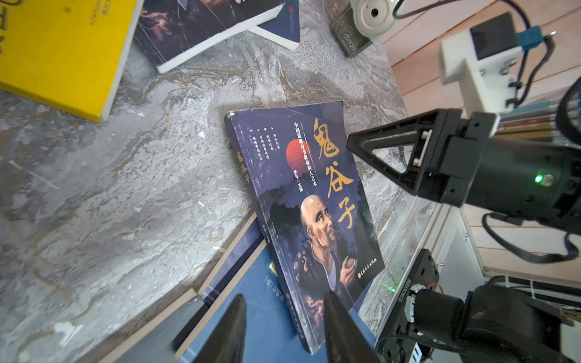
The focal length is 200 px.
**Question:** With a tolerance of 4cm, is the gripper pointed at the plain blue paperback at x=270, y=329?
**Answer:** No.

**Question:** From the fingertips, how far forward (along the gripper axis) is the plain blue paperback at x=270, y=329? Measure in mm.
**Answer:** 45mm.

